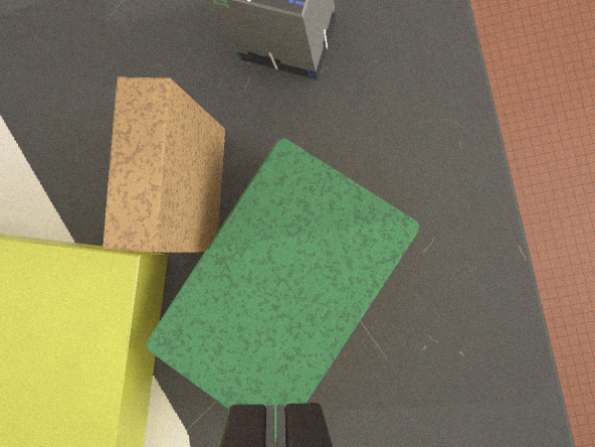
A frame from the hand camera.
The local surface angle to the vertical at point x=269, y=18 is 0°.
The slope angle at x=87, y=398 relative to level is 0°.
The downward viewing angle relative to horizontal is 83°.
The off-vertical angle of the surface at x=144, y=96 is 90°.
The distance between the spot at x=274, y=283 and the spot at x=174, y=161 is 63 mm.
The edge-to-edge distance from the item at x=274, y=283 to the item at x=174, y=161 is 4 mm.
